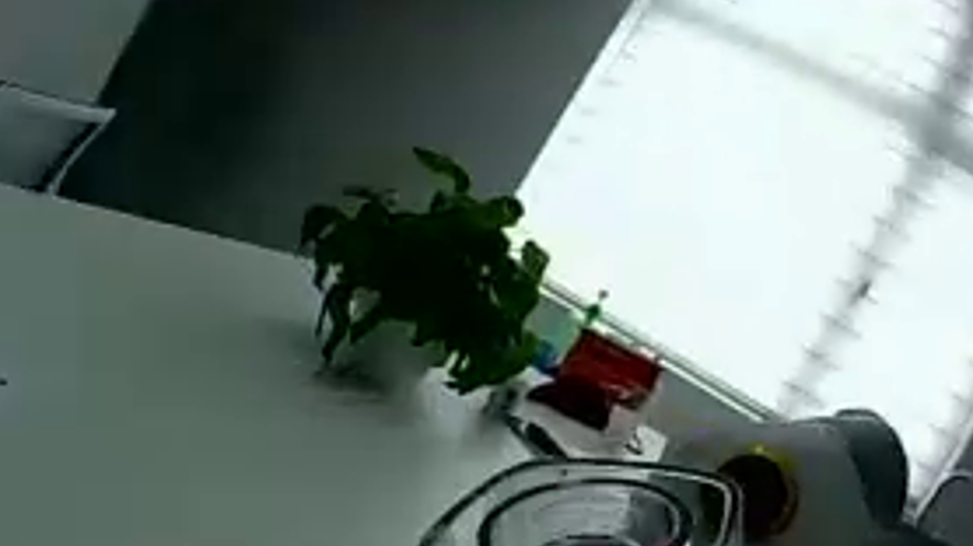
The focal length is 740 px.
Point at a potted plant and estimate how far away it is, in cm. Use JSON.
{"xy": [435, 267], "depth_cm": 96.9}
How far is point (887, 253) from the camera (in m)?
2.38
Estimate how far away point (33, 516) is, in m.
0.37
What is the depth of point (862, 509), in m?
0.21
